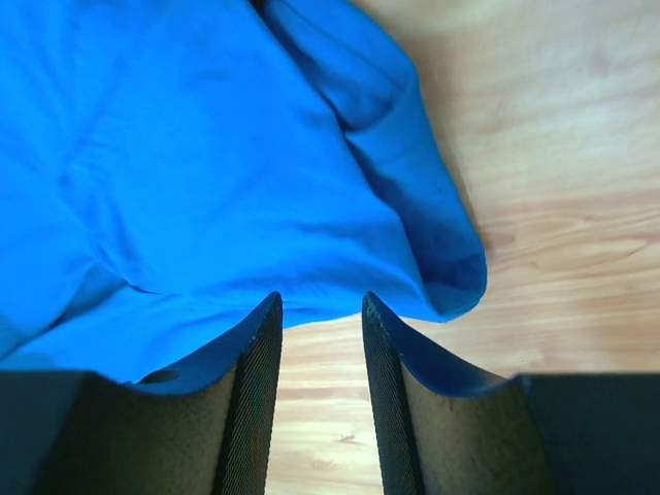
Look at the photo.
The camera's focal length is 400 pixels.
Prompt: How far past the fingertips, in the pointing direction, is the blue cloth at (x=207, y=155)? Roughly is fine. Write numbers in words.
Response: Eight centimetres

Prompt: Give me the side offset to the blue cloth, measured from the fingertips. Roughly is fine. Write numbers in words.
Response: Six centimetres left

